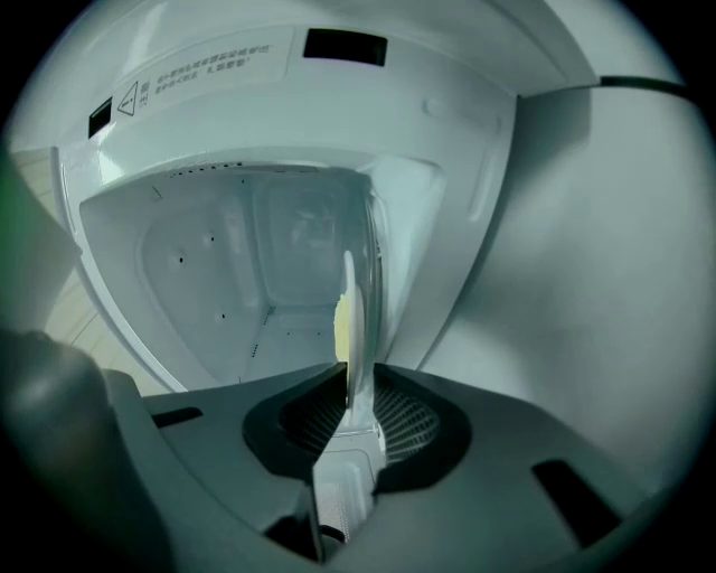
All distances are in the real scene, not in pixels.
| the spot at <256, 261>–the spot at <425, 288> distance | 32 centimetres |
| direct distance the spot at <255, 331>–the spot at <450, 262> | 34 centimetres |
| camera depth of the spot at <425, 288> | 7 centimetres |
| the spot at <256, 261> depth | 29 centimetres |
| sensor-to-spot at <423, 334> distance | 9 centimetres |
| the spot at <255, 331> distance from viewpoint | 29 centimetres |
